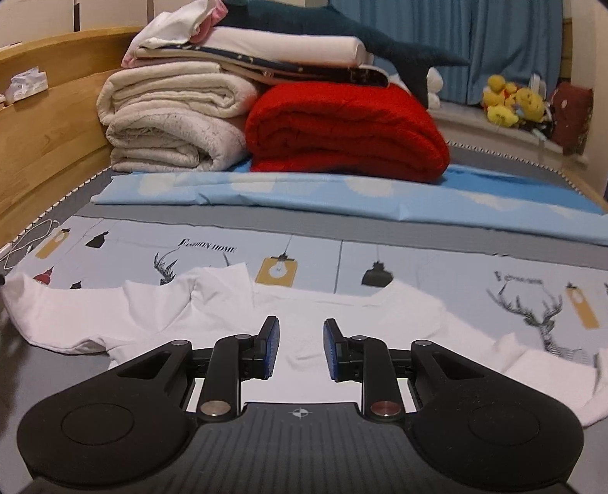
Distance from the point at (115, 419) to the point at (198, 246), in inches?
About 20.4 in.
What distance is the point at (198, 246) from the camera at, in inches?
About 21.1 in.
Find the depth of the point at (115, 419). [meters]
About 0.044 m.
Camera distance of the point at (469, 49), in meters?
About 1.310 m.
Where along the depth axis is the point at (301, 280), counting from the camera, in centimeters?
About 46.0 cm.
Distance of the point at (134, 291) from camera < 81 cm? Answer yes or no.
Yes.
